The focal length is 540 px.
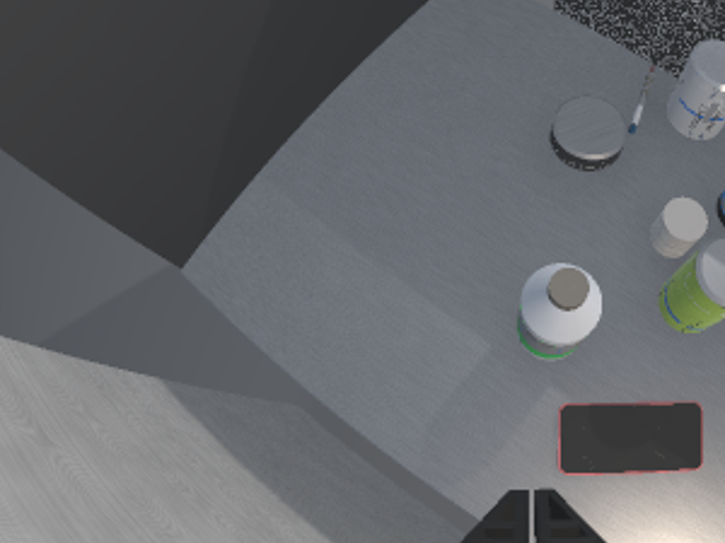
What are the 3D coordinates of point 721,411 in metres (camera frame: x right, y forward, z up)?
(0.350, 0.435, -0.146)

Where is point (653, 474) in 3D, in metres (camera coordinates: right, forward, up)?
(0.271, 0.438, -0.203)

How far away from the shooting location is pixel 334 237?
0.592 meters

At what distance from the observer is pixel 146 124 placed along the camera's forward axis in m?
0.552

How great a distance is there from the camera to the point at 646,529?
42.4cm

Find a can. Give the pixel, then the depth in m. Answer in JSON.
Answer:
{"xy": [711, 285], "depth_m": 0.364}

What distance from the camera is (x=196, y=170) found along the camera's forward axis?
66.0 cm

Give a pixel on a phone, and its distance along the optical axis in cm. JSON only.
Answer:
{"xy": [629, 438], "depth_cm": 44.8}

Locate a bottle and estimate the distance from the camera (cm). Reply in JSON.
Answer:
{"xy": [557, 310], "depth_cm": 37.8}

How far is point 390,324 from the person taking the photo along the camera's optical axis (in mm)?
548

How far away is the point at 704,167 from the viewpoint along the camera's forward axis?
51.2 cm

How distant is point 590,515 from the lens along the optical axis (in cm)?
44.3

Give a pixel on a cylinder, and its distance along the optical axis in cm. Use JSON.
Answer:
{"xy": [677, 228], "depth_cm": 45.1}

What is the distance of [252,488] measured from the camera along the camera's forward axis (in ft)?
2.002
